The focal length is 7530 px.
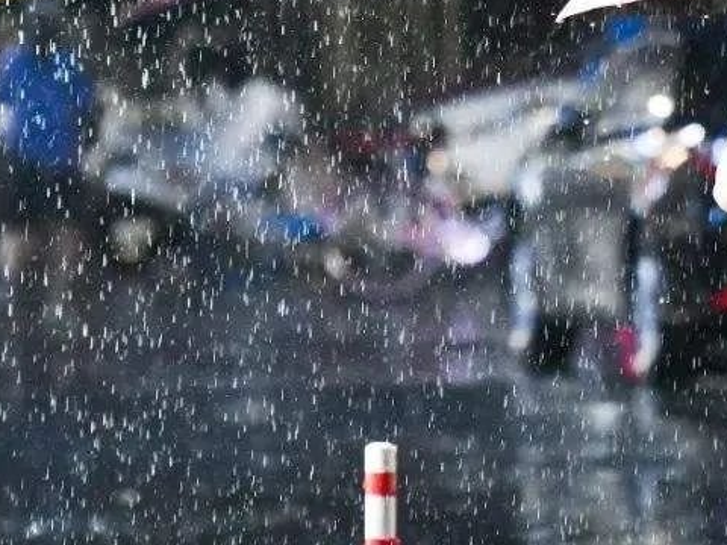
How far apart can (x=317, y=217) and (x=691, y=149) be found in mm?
27700

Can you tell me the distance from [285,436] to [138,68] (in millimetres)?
45409

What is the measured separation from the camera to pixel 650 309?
3726 cm

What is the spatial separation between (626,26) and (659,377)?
8.44 metres

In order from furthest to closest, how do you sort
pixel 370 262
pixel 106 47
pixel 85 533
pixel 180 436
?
pixel 106 47, pixel 370 262, pixel 180 436, pixel 85 533

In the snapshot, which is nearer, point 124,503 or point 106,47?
point 124,503

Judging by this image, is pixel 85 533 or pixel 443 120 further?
pixel 443 120

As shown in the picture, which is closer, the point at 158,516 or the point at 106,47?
the point at 158,516

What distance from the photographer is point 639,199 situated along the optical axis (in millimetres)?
36298

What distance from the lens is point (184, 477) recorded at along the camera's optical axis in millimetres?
30261

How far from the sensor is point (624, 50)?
133ft

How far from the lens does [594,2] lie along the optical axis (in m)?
16.4

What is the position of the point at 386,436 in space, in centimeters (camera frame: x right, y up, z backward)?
(10, -73, -3366)

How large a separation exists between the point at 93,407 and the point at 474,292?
19.0 m

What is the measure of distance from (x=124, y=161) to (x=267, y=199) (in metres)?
2.29

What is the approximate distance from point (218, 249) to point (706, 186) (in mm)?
27797

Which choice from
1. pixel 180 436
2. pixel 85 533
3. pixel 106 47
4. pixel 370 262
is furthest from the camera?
pixel 106 47

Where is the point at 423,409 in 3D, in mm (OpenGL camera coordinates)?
(287, -657, -36059)

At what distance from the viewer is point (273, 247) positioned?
6702cm

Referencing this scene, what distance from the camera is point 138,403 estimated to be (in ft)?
122

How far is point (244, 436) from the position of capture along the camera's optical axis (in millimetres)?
33509

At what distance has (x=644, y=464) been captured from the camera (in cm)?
3081

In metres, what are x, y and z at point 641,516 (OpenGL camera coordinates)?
(1.02, -0.90, -27.59)
